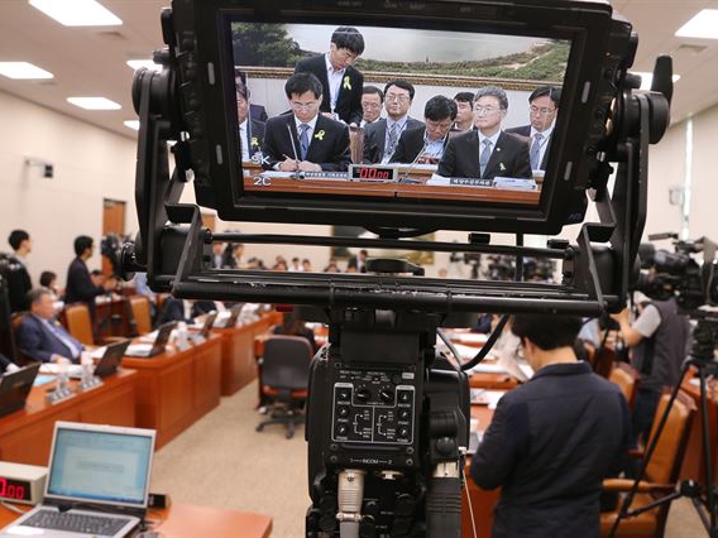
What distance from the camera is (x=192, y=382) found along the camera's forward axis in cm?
528

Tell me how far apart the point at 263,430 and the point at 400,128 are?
486cm

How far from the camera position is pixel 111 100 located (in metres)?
8.91

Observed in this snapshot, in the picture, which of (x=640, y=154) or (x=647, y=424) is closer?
(x=640, y=154)

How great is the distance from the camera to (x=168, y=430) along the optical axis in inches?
190

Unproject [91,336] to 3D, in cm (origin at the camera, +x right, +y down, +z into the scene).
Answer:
(-277, 70, 609)

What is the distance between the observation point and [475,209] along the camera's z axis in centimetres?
89

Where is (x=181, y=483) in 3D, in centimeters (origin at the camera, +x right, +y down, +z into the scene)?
(-125, 151, 413)

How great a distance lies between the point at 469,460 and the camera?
8.12 ft

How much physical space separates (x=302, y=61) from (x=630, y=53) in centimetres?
45

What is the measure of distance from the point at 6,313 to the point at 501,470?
5.27 metres

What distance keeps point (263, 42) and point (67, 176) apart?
35.9 ft

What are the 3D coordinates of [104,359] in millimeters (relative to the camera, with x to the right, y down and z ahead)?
(-1689, 600, 3902)

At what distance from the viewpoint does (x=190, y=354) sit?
5154mm

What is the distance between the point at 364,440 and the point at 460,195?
39 centimetres

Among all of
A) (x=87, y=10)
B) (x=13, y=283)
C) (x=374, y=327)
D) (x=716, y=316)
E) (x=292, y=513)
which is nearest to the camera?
(x=374, y=327)

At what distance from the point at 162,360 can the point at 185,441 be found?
2.70 ft

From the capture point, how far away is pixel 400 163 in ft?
2.87

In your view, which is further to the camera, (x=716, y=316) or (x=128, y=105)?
(x=128, y=105)

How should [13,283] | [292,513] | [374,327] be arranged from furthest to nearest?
1. [13,283]
2. [292,513]
3. [374,327]

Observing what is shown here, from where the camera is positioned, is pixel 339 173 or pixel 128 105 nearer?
pixel 339 173

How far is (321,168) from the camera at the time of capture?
2.92ft

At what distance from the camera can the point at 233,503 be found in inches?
153
